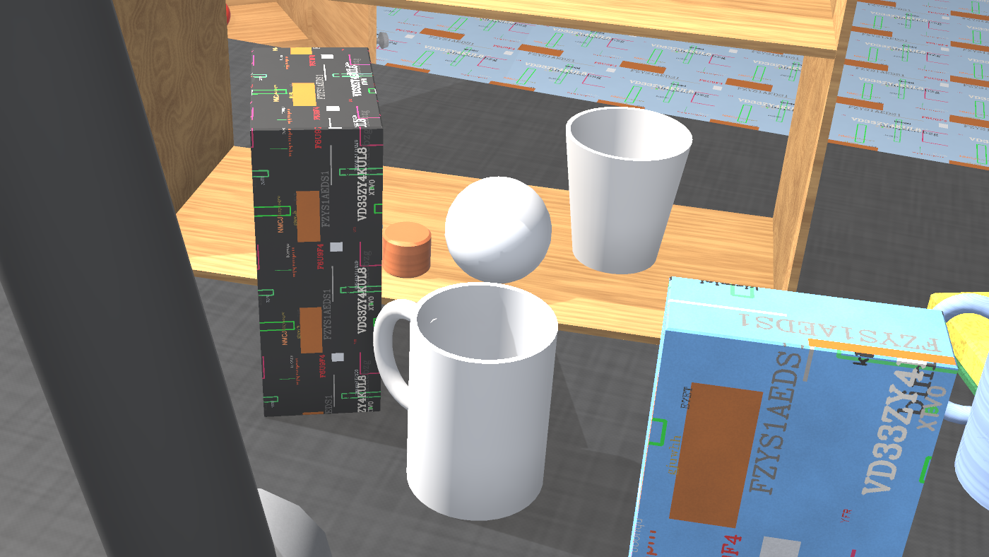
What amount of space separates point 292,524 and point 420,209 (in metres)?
0.469

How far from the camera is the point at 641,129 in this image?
0.835m

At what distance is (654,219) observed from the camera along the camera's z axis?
0.802 m

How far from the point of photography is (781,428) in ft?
1.537

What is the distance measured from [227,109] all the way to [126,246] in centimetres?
61.6

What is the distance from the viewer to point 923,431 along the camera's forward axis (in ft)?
1.507

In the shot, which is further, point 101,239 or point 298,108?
point 298,108

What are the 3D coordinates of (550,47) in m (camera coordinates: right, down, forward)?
(0.159, -0.653, 3.598)

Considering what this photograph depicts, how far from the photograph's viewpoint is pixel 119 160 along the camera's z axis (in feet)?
1.055

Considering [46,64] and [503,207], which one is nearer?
[46,64]

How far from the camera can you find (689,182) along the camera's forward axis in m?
0.953

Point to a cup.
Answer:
[622, 188]

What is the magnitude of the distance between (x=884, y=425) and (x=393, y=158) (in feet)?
1.844

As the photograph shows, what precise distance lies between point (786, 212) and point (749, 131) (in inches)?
9.81

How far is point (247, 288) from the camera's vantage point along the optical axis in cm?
79.3

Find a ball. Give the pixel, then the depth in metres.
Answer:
(498, 230), 0.762 metres

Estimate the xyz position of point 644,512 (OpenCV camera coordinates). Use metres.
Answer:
(0.059, 0.092, 0.499)

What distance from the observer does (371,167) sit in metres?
0.615

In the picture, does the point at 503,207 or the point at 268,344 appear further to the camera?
the point at 503,207
